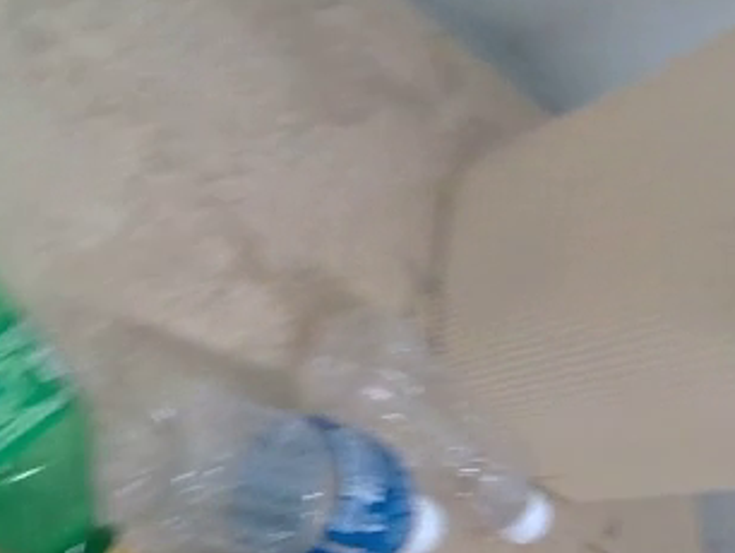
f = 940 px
Prompt: Who's closer to the camera, point (32, 292) or point (368, 102)?
A) point (368, 102)
B) point (32, 292)
Response: B)

Prompt: quick q: point (135, 474) farther from cam than point (690, 193)?
A) Yes
B) No
Response: B)

Prompt: Depth reading at point (423, 150)?
A) 127.0 cm
B) 87.0 cm
C) 59.6 cm
Response: C)

